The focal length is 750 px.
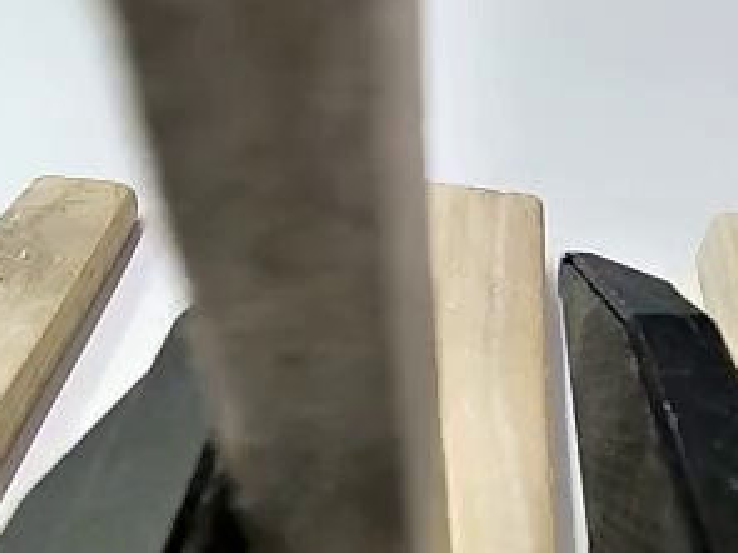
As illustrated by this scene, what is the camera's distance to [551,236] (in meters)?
0.200

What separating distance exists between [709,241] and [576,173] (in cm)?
5.6

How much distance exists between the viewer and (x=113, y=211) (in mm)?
183

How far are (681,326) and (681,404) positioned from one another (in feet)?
0.034

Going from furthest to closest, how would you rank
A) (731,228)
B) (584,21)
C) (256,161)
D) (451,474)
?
1. (584,21)
2. (731,228)
3. (451,474)
4. (256,161)

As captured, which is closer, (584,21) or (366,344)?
(366,344)

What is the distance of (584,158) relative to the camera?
0.226 meters

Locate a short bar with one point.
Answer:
[253,58]

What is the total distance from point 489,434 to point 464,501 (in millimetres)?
13

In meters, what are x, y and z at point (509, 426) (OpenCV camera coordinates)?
(0.024, 0.026, 0.131)

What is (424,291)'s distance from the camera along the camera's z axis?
0.051 meters

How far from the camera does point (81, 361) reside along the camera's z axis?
0.167 meters

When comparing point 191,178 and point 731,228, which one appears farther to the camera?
point 731,228

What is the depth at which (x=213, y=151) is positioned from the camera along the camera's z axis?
4.3 centimetres

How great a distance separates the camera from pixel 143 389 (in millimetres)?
72

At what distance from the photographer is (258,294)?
4.7 cm

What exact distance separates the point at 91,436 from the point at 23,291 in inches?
4.22

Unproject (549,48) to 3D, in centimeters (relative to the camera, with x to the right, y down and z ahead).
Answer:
(6.9, -8.7, 27.8)
